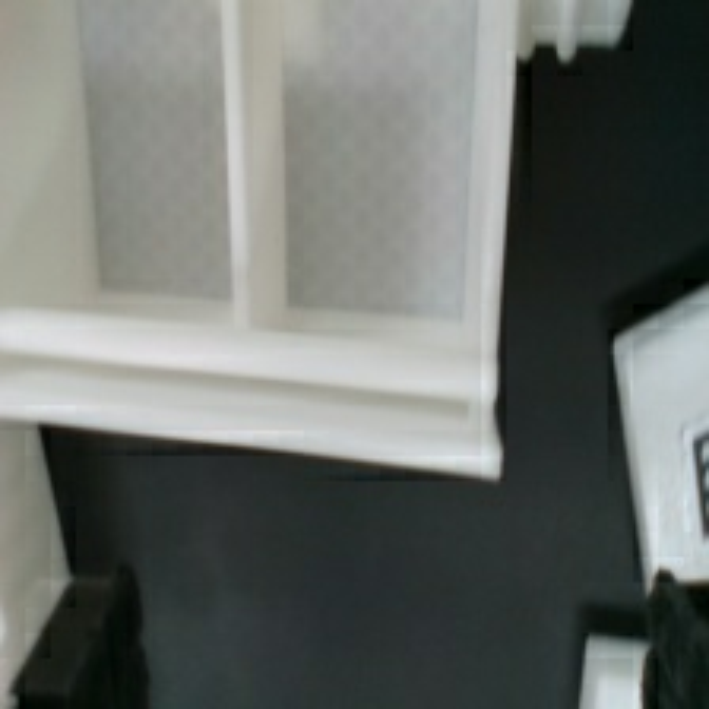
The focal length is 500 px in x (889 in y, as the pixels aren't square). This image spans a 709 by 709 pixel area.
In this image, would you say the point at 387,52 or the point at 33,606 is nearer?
the point at 387,52

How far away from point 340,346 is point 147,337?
0.047m

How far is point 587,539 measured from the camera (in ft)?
0.564

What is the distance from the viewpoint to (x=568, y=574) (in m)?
0.175

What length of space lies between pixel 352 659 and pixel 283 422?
0.316 ft

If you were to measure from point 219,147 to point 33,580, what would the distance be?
0.112m

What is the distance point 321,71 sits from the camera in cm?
15.4

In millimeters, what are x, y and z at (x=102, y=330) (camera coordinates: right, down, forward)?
(-62, -2, 121)

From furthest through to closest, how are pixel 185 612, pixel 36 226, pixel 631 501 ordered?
pixel 185 612, pixel 631 501, pixel 36 226

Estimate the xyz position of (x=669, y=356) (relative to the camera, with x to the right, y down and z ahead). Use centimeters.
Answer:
(9.2, 0.1, 15.0)

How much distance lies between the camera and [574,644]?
17.9 centimetres

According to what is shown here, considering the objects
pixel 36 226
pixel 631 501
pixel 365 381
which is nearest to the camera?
pixel 365 381

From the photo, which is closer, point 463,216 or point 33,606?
point 463,216

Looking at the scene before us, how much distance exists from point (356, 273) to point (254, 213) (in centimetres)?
4.3

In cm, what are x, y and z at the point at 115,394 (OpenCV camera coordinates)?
(-5.8, 0.6, 11.9)

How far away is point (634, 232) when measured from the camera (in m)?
0.153

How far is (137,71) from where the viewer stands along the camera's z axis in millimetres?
159

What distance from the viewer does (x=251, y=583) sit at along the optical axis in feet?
0.620

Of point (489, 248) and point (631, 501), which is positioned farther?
point (631, 501)

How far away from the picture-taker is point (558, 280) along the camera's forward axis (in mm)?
158

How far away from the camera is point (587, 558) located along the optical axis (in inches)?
6.82

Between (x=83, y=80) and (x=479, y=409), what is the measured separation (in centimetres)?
13.8
